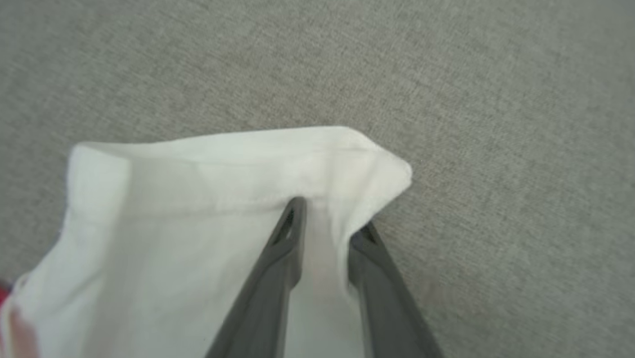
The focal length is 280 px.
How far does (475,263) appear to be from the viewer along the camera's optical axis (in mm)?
106

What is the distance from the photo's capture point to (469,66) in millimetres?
118

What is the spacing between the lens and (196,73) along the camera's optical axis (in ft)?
0.342

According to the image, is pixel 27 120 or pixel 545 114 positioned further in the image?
pixel 545 114

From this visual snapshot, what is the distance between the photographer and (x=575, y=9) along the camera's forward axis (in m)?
0.132

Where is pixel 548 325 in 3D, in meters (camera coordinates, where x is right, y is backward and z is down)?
(0.090, -0.107, 0.057)

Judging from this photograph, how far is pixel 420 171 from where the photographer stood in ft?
0.356

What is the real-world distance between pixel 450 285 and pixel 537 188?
54mm

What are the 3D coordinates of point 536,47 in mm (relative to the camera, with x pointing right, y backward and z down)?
(99, -125, -59)

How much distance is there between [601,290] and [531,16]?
4.85 inches

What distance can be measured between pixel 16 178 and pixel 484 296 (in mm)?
181

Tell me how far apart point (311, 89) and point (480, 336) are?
113 mm

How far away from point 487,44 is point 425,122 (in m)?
0.049

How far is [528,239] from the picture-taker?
10.9 cm

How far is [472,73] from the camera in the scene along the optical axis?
0.118 meters

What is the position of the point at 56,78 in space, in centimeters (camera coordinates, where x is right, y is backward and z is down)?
(-9.8, -10.0, -3.8)

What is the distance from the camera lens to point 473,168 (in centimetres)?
11.1

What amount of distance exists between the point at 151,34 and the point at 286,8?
0.053 metres

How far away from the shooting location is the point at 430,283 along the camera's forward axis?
0.342ft
